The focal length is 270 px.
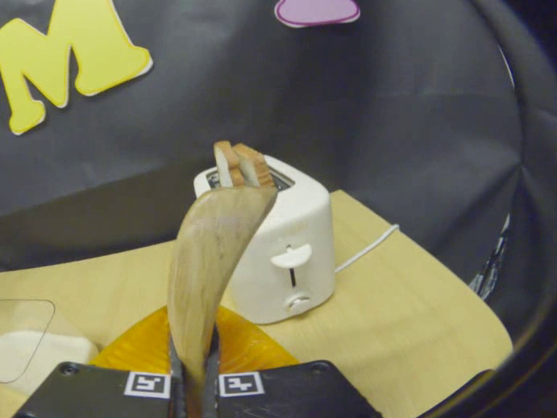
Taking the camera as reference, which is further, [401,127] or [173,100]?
[401,127]

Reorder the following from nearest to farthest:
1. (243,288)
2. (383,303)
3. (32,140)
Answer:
(243,288) → (383,303) → (32,140)

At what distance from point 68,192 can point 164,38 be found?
0.372m

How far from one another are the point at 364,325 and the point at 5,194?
29.00 inches

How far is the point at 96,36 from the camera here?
0.273 m

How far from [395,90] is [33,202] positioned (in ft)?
2.507

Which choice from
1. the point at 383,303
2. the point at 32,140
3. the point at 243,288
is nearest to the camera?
the point at 243,288

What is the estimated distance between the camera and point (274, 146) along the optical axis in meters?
0.440

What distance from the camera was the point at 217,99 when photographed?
369mm

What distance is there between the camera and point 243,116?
0.394 metres

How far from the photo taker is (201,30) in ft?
0.995

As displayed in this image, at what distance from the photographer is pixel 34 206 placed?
38.3cm

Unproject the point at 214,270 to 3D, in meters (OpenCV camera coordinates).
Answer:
(-0.020, 0.022, 0.080)

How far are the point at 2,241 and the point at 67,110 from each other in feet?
1.581

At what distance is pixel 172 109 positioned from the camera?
0.362 m

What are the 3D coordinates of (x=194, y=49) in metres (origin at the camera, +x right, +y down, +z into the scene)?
(-0.102, -0.273, 0.318)

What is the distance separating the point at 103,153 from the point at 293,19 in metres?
0.406

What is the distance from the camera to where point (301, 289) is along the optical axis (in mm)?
258

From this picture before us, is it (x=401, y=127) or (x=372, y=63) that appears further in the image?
(x=401, y=127)

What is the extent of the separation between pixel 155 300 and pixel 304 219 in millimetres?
266

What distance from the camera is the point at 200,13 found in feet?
0.944

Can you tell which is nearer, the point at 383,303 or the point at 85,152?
the point at 383,303

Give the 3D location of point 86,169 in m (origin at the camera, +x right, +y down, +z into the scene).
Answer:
(-0.336, -0.086, 0.378)
